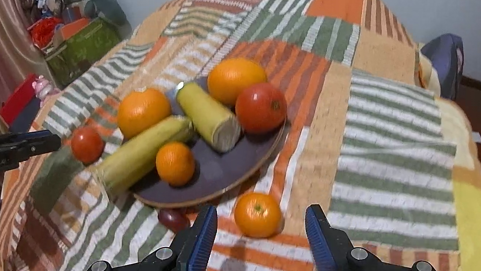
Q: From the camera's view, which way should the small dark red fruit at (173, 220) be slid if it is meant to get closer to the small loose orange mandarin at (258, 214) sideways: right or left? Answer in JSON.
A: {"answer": "right"}
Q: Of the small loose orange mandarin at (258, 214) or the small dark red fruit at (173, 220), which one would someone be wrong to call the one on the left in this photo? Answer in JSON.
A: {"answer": "the small loose orange mandarin"}
